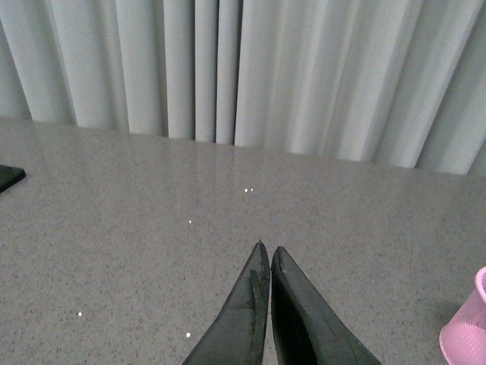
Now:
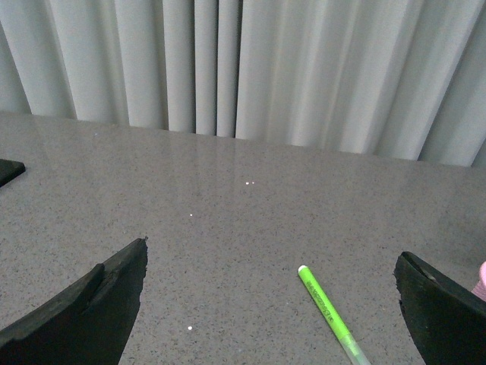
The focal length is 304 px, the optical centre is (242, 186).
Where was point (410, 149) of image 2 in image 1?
[408, 155]
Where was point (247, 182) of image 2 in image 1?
[245, 189]
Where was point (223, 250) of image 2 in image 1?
[222, 257]
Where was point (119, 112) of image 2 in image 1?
[119, 118]
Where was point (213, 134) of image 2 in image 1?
[213, 141]
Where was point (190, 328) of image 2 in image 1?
[188, 335]
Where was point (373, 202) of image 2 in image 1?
[370, 209]
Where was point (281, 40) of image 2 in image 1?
[280, 49]
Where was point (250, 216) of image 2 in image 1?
[249, 223]
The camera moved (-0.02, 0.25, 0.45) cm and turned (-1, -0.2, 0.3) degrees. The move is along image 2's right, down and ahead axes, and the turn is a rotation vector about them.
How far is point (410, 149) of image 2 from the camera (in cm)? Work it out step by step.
In image 1: (408, 155)
Lens distortion: small
Corrected for the turn = (408, 155) rotated by (1, 0.2, -0.3) degrees = (410, 149)
Parallax in x = 410 − 410 = 0 px, too small to triangulate
Depth by eye ≈ 67.9 cm
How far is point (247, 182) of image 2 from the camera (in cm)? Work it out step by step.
In image 1: (245, 189)
Lens distortion: small
Corrected for the turn = (245, 189) rotated by (1, 0.2, -0.3) degrees = (246, 184)
Parallax in y = 184 − 182 = 2 px, too small to triangulate
Depth by eye ≈ 56.4 cm
